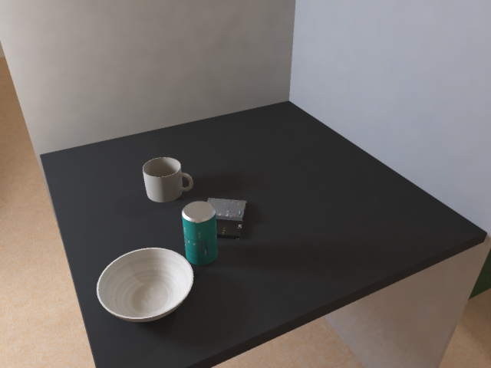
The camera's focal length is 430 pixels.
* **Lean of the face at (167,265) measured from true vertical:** 40 degrees
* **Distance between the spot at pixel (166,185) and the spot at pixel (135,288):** 0.289 m
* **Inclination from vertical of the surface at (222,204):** 81 degrees
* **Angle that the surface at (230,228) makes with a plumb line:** 90 degrees
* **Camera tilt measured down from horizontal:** 34 degrees
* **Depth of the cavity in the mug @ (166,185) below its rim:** 0.074 m
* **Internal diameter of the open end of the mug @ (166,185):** 0.090 m
